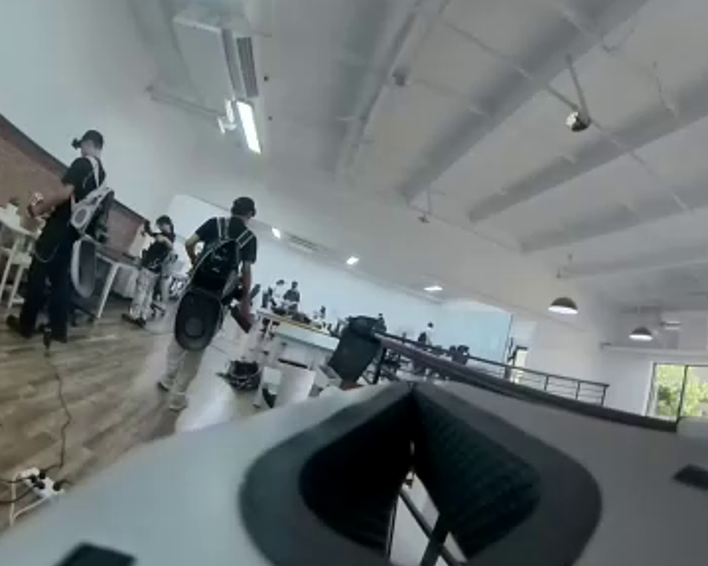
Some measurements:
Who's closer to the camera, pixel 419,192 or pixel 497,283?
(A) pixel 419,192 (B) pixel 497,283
(A)
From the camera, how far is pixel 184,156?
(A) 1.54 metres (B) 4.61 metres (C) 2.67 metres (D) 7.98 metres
(B)
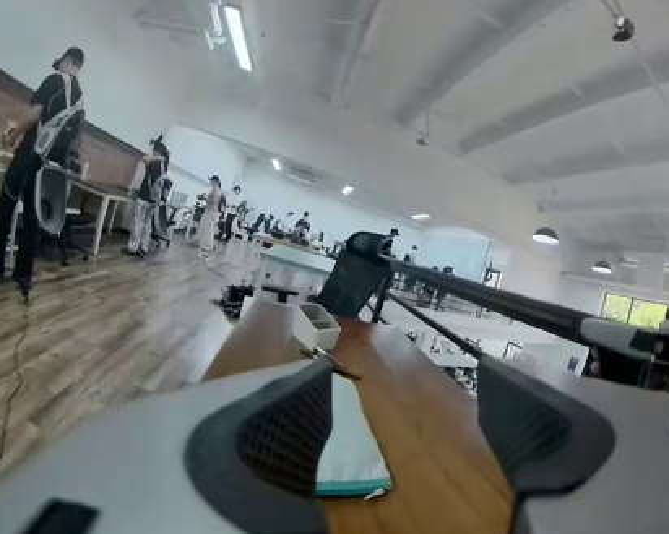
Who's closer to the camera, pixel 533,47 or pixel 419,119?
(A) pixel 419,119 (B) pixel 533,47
(B)
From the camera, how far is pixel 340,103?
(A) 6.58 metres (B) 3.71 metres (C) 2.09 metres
(B)
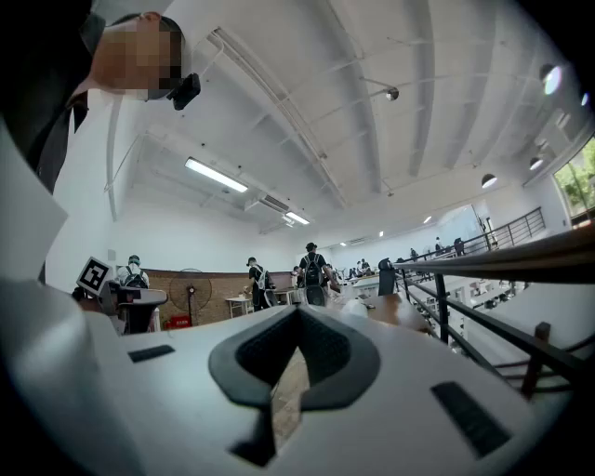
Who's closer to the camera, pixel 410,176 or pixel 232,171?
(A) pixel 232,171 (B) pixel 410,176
(A)
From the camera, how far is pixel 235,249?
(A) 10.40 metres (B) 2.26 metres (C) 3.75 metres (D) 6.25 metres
(C)
